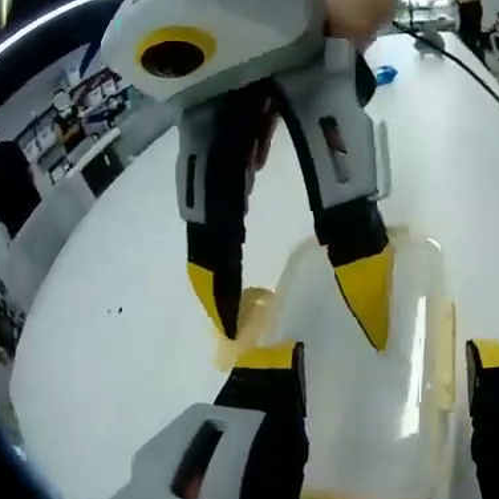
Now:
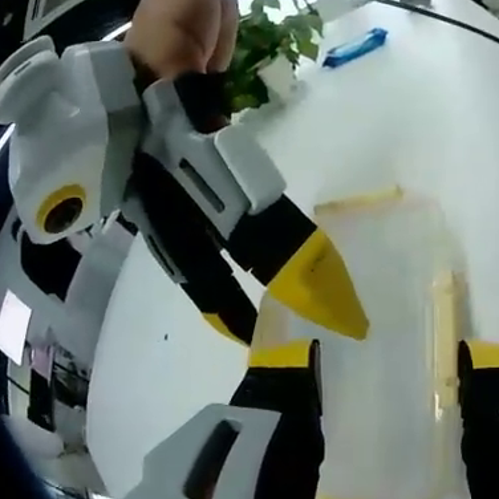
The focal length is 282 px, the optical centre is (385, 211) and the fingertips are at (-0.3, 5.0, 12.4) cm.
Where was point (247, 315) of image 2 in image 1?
[233, 295]
